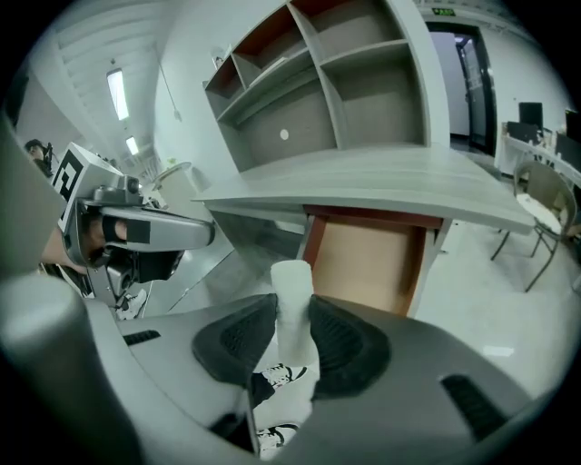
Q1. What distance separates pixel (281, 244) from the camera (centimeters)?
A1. I'd estimate 81.1 centimeters.

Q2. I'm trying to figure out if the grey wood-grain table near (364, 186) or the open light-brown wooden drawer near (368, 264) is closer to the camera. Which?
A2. It looks like the grey wood-grain table is nearer.

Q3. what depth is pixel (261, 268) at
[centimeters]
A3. Pixel (261, 268) sits about 100.3 centimeters away.

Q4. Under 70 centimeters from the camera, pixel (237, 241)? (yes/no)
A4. no

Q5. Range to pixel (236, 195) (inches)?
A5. Its depth is about 10.7 inches.

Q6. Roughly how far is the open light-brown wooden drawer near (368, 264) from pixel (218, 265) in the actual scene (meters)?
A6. Estimated: 0.863 meters.

